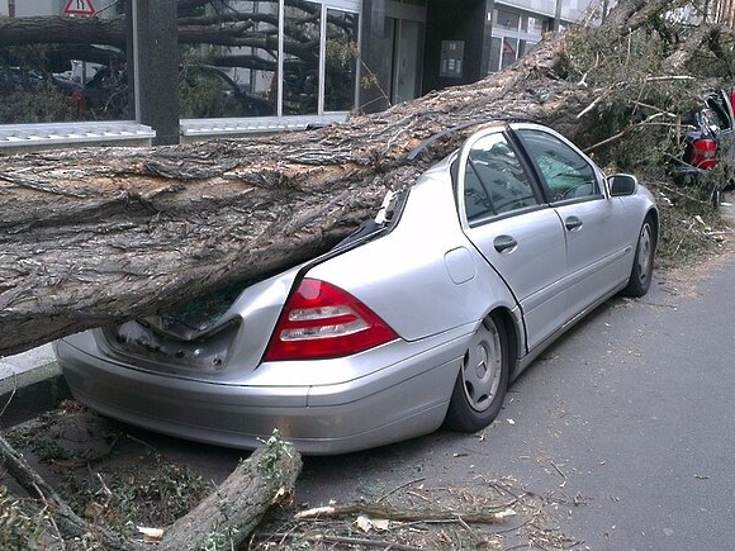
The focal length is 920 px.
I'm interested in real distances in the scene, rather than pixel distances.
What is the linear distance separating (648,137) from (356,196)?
4.98 m

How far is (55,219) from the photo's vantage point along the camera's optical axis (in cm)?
360

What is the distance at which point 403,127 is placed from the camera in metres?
5.76

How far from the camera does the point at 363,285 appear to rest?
3843 millimetres

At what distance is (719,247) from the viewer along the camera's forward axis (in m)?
9.51

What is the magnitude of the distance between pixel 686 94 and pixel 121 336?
6.72m

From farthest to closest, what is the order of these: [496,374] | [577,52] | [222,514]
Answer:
[577,52], [496,374], [222,514]

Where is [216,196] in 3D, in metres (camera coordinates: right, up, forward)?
(-0.69, 0.36, 4.20)

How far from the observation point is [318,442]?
3.81 meters

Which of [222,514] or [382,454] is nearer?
[222,514]

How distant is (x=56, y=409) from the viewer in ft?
15.8

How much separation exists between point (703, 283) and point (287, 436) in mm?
5353

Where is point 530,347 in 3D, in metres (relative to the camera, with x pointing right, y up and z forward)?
(0.89, -0.40, 5.02)

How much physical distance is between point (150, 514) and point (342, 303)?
1136 millimetres

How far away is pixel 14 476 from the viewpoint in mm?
2980

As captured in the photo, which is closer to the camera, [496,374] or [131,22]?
[496,374]

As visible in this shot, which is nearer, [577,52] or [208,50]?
[577,52]

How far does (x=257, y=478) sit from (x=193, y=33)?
890 centimetres

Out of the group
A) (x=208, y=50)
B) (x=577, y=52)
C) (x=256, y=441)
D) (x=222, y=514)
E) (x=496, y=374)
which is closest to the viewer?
(x=222, y=514)

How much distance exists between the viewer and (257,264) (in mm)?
4188

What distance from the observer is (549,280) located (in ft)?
17.1

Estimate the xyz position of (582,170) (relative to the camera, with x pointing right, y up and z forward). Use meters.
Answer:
(1.44, 0.70, 6.10)

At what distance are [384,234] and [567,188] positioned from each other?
2.04 metres
